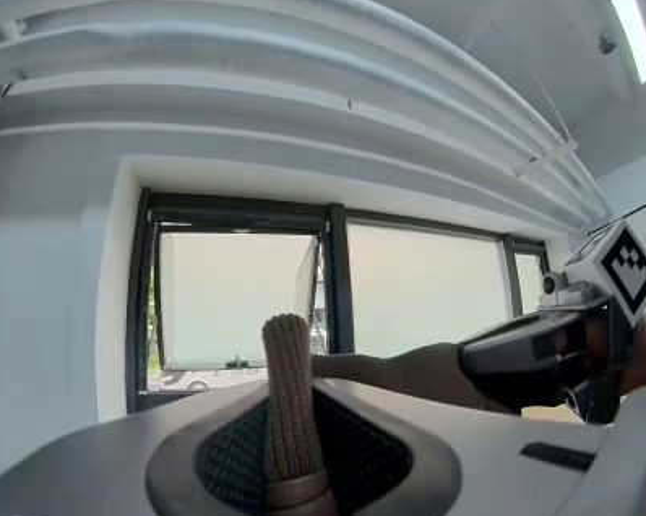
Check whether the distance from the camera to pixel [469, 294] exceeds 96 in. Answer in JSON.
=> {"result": false}
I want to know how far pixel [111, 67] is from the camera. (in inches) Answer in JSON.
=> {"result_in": 18.6}
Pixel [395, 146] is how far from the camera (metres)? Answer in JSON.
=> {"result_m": 1.162}
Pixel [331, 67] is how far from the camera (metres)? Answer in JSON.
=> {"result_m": 0.687}
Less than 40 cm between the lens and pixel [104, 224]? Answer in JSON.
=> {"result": false}
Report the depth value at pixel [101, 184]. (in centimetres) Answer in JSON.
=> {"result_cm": 62.0}
